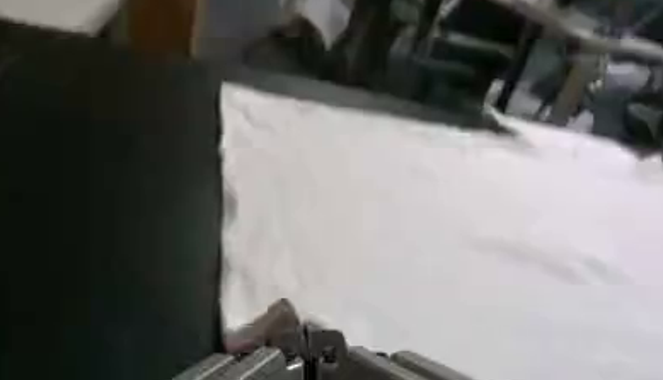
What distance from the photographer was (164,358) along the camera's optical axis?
0.28m

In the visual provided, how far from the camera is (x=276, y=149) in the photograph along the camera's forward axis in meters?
0.52

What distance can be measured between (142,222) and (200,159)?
10.9cm

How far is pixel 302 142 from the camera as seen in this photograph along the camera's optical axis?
542mm

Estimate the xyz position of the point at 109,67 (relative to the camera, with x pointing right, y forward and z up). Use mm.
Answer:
(-243, 597, 134)

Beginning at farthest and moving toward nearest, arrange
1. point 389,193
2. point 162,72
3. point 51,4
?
point 51,4, point 162,72, point 389,193

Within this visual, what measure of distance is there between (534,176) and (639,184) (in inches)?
5.53

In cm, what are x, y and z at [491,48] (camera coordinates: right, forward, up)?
(105.6, 388.7, 94.2)

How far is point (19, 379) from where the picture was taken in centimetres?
25.0

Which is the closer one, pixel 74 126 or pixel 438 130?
pixel 74 126

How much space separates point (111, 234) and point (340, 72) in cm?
164.5

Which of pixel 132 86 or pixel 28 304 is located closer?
pixel 28 304

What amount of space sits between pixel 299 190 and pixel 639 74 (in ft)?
6.76

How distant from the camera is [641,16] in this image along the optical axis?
187.4cm

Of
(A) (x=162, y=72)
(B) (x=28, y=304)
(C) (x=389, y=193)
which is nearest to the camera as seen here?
(B) (x=28, y=304)

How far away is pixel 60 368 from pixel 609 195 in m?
0.55

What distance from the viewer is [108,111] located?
1.660ft

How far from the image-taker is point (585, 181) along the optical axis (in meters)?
0.63

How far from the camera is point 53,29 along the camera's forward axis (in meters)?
0.65

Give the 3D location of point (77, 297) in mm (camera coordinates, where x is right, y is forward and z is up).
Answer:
(-143, 303, -60)

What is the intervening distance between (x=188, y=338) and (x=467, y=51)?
3.94 m

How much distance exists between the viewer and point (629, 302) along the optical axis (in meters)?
0.44
